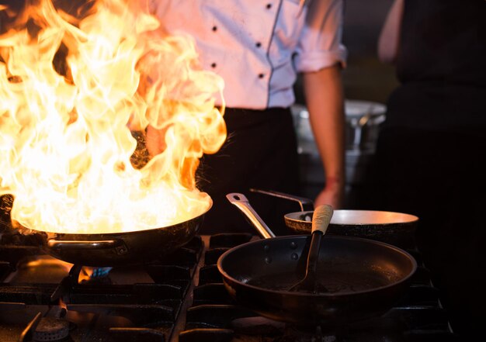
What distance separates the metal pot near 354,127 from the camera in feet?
8.8
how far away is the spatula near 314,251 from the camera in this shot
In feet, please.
4.3
